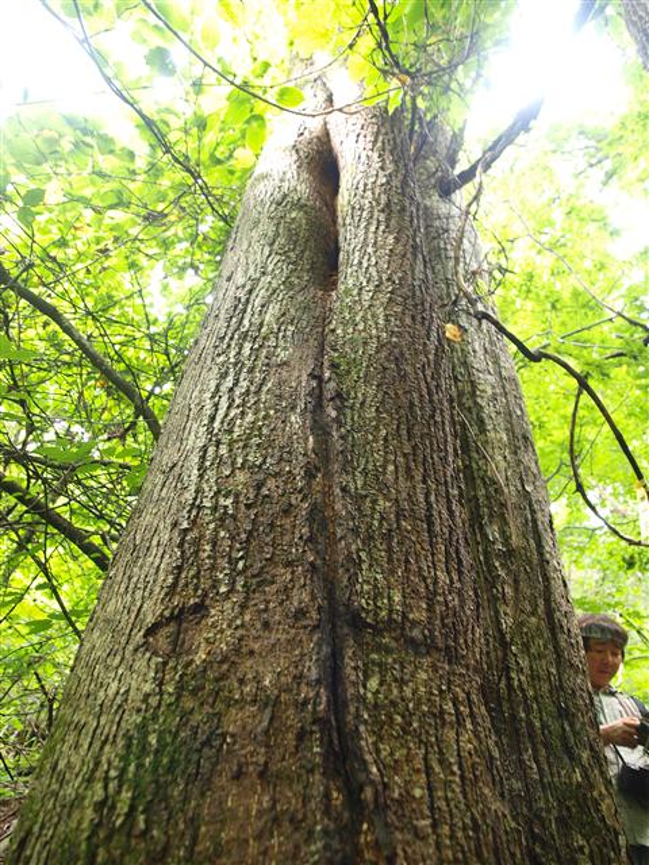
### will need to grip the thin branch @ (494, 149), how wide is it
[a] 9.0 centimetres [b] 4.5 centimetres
a

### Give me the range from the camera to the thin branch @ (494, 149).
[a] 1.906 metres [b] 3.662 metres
b

